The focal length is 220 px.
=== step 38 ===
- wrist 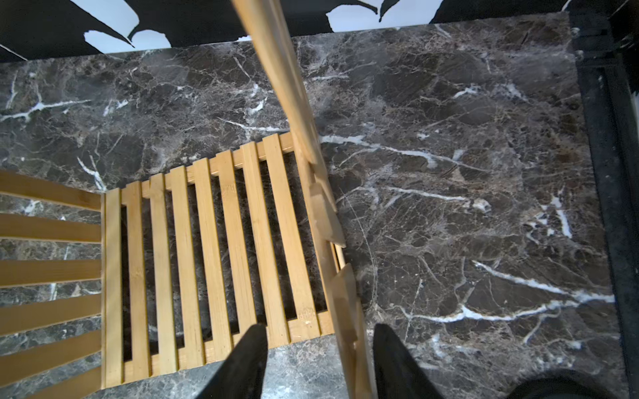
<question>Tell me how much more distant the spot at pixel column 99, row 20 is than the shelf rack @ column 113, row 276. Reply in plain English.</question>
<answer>The spot at pixel column 99, row 20 sits deeper in the scene than the shelf rack @ column 113, row 276, by 6.1 cm.</answer>
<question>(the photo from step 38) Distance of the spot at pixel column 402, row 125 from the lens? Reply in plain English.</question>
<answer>From the look of it, the spot at pixel column 402, row 125 is 26.4 cm from the camera.</answer>
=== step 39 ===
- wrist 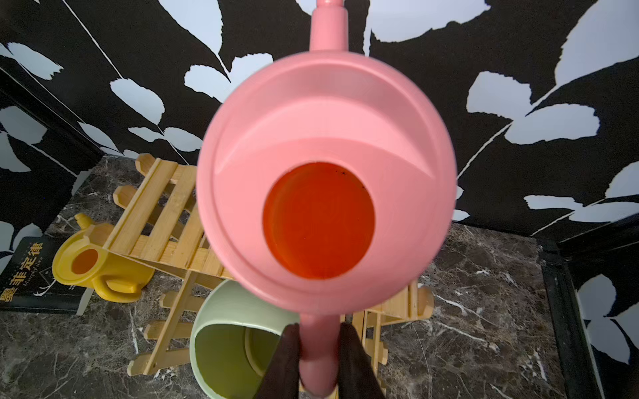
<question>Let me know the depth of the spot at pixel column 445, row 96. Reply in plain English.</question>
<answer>From where the picture was taken, the spot at pixel column 445, row 96 is about 28.5 cm away.</answer>
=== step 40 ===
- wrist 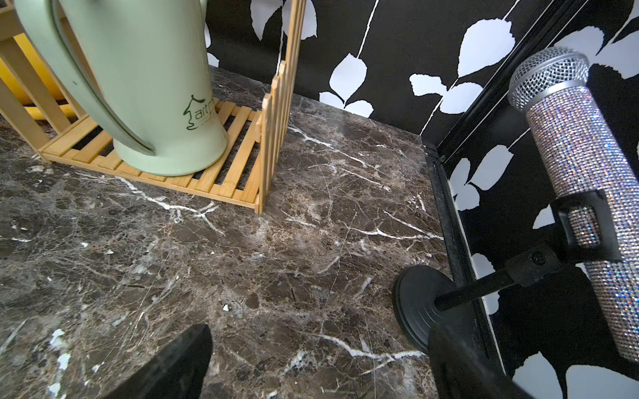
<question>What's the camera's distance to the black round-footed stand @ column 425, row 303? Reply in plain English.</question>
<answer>The black round-footed stand @ column 425, row 303 appears at a camera distance of 29.5 cm.</answer>
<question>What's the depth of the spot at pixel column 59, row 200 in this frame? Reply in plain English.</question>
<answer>In this image, the depth of the spot at pixel column 59, row 200 is roughly 27.6 cm.</answer>
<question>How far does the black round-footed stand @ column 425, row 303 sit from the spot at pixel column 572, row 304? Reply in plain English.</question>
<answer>Going straight from the spot at pixel column 572, row 304 to the black round-footed stand @ column 425, row 303 covers 19.0 cm.</answer>
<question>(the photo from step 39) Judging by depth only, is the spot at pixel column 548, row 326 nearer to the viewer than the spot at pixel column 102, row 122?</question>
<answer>yes</answer>
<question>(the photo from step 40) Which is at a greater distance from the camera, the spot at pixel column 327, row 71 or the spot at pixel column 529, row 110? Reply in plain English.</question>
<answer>Seen from the camera, of the spot at pixel column 327, row 71 and the spot at pixel column 529, row 110 the further one is the spot at pixel column 327, row 71.</answer>
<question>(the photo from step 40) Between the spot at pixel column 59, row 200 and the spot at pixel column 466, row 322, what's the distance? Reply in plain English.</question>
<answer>The actual distance between the spot at pixel column 59, row 200 and the spot at pixel column 466, row 322 is close to 53.4 cm.</answer>
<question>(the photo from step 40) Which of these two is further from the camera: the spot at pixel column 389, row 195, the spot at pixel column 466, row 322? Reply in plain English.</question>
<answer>Given the spot at pixel column 389, row 195 and the spot at pixel column 466, row 322, the farther one from the lens is the spot at pixel column 389, row 195.</answer>
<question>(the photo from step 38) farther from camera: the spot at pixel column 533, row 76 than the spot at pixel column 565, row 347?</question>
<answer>yes</answer>
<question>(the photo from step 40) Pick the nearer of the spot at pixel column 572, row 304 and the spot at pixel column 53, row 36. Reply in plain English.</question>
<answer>Of the two, the spot at pixel column 572, row 304 and the spot at pixel column 53, row 36, the one nearest the camera is the spot at pixel column 53, row 36.</answer>
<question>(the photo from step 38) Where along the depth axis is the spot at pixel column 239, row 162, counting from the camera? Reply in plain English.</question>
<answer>The spot at pixel column 239, row 162 appears at a camera distance of 26.0 cm.</answer>
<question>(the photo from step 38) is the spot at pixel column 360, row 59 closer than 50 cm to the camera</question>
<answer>yes</answer>
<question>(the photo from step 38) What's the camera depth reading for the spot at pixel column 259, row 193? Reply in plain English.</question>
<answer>Along the camera's viewing axis, the spot at pixel column 259, row 193 is 24.7 cm out.</answer>
